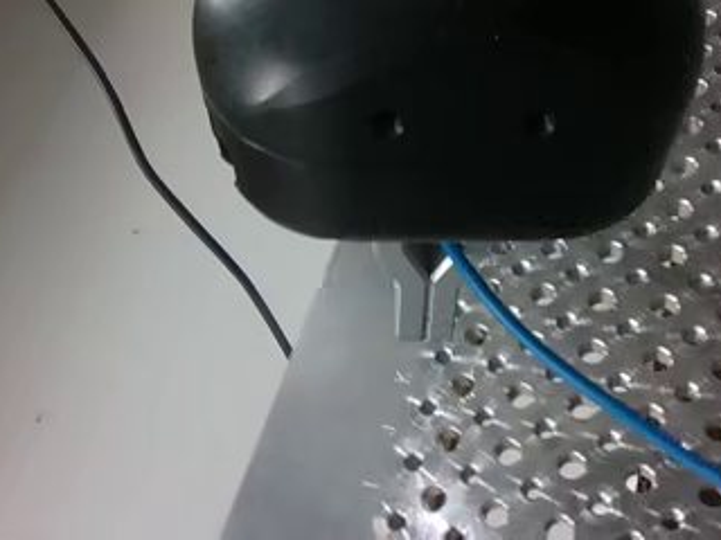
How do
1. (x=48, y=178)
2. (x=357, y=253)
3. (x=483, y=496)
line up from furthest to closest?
(x=48, y=178) > (x=357, y=253) > (x=483, y=496)

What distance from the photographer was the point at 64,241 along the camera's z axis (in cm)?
147.1

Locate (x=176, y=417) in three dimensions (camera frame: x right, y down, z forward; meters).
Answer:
(-0.302, 0.243, 1.129)

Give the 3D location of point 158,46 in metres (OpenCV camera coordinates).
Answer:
(-0.505, -0.562, 1.753)

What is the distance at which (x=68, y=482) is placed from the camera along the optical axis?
44.68 inches

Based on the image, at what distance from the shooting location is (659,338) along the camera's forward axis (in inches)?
8.75

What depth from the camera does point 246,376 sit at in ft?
3.686

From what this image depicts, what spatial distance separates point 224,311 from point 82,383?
290mm

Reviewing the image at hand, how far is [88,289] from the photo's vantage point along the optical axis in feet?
4.472

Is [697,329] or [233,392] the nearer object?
[697,329]

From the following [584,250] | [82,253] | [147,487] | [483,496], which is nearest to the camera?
[483,496]

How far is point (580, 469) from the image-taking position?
210 mm

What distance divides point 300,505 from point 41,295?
1326 mm

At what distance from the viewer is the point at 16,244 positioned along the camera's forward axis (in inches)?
60.10

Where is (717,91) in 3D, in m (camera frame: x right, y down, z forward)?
(0.139, -0.070, 0.266)

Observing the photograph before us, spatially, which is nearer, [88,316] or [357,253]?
[357,253]

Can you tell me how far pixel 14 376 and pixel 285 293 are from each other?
1.828 ft

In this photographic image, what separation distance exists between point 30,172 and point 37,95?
298 millimetres

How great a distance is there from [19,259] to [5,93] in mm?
658

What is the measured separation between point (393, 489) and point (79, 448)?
3.545ft

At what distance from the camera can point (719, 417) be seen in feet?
0.668

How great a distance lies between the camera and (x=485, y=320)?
0.816ft

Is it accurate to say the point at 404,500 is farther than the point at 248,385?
No
